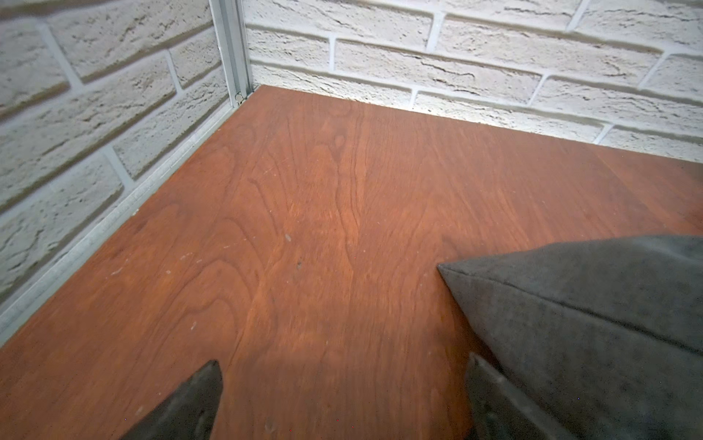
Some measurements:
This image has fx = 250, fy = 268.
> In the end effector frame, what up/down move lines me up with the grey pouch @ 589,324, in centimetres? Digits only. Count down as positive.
-2
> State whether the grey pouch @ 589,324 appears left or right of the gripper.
right
